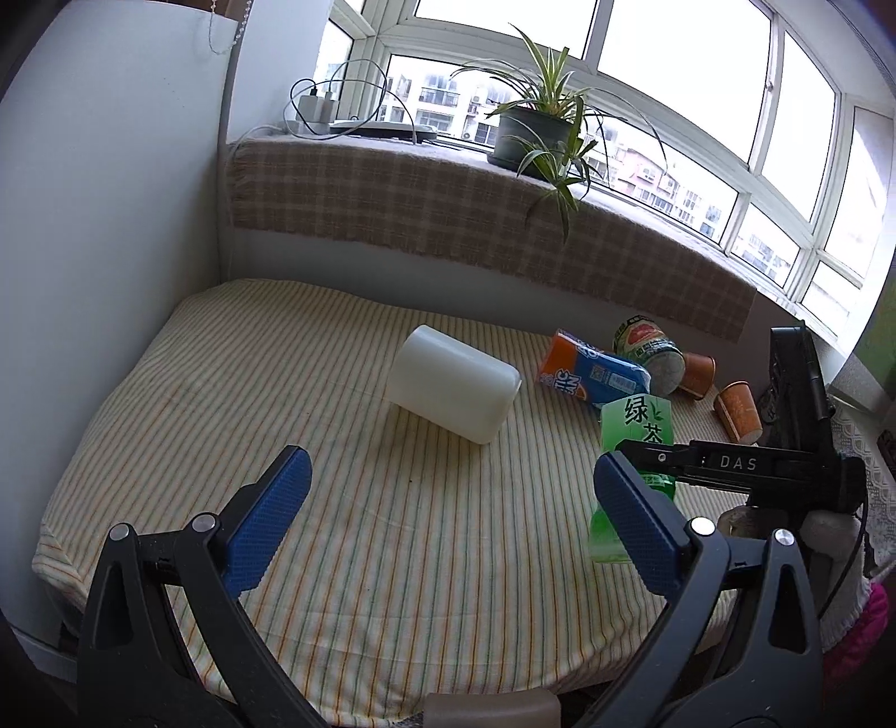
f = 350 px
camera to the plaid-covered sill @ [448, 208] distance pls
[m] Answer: 0.422 m
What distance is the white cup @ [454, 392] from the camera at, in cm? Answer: 26.3 cm
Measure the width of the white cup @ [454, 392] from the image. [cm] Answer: 7.0 cm
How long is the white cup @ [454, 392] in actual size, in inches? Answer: 3.9 in
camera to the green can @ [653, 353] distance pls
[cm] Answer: 37.5 cm
